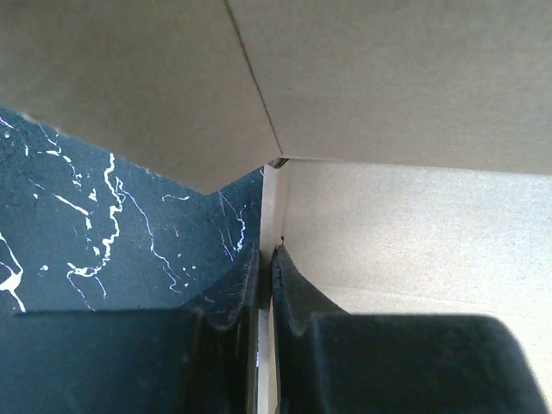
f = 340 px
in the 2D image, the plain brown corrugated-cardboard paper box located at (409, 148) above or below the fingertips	Above.
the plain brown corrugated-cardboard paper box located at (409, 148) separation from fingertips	7 centimetres.
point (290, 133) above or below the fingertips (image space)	Above.
